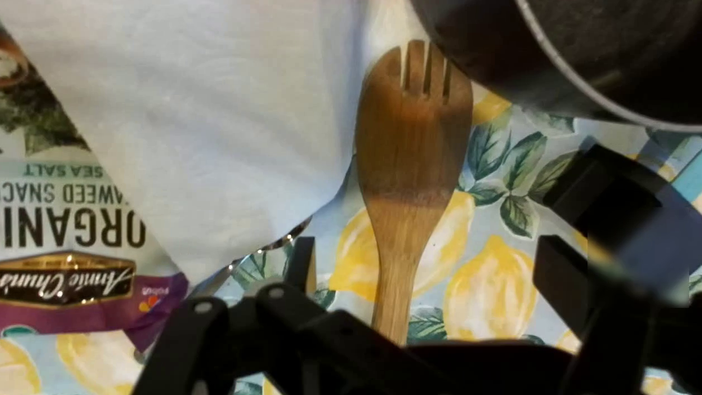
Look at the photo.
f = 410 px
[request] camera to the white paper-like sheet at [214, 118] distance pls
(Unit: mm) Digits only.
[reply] 146
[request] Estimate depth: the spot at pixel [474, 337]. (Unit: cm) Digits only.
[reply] 27.3
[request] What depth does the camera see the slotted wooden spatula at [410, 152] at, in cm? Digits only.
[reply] 21.0
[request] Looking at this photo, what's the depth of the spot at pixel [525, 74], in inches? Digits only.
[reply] 6.1
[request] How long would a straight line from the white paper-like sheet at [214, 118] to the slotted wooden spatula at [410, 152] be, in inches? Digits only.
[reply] 4.0
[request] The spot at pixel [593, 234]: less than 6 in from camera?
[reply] no
